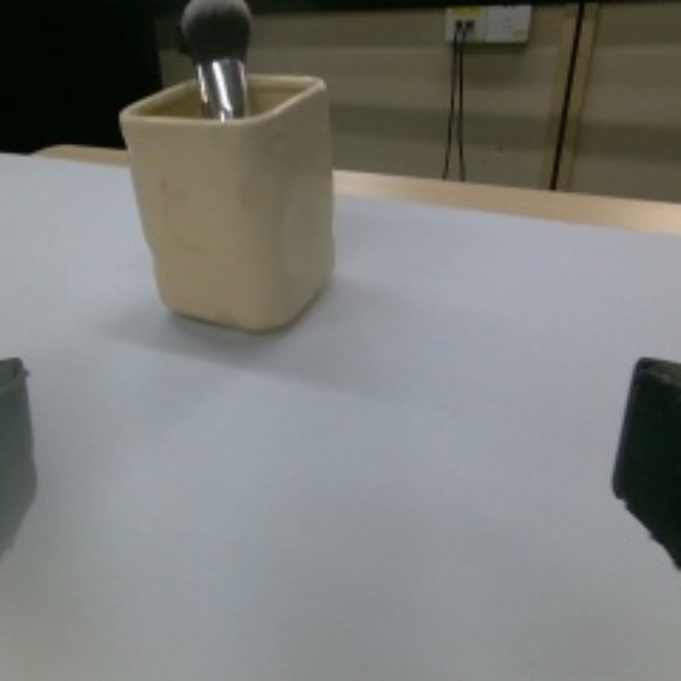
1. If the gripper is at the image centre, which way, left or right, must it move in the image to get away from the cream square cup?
right
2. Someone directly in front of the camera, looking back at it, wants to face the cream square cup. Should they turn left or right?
right
